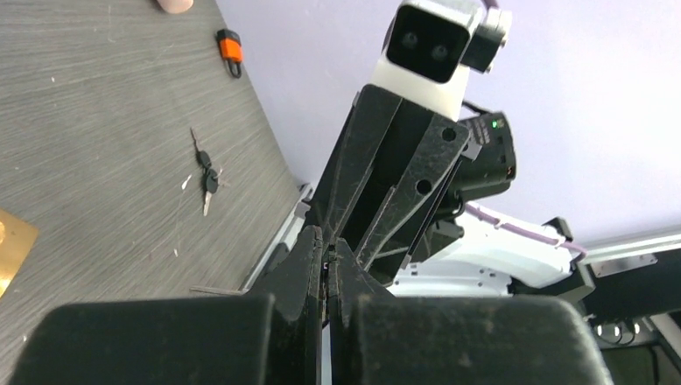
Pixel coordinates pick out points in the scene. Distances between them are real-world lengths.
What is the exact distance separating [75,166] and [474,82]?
59.7 centimetres

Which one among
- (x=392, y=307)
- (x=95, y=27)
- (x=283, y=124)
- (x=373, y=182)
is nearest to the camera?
(x=392, y=307)

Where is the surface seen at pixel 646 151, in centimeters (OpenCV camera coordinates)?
(53.6, -7.1, 66.3)

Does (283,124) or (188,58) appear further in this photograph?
(283,124)

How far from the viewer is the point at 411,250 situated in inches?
8.84

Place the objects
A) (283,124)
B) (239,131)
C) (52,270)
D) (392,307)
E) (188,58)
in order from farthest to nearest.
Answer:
(283,124) > (239,131) > (188,58) > (52,270) > (392,307)

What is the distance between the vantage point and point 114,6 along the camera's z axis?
0.413 metres

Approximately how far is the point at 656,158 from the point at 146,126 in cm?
81.1

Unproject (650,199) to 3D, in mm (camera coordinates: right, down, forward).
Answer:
(573, 12, 698)

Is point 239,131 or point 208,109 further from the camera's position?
point 239,131

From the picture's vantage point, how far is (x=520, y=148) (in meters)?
0.697

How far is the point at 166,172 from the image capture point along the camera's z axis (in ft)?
1.383

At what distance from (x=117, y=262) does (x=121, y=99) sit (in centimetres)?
17.1

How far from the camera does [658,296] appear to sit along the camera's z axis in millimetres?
768

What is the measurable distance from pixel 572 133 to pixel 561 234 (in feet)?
0.988

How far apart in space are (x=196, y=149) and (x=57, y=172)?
18.9 cm

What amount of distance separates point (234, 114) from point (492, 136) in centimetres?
42.6

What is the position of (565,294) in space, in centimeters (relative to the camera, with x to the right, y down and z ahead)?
(26.1, 11.8, 43.6)

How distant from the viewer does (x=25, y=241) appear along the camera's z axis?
255 millimetres

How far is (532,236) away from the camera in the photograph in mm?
432

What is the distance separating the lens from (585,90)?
2.093 feet

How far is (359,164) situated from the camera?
7.71 inches

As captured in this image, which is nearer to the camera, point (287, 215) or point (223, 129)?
point (223, 129)
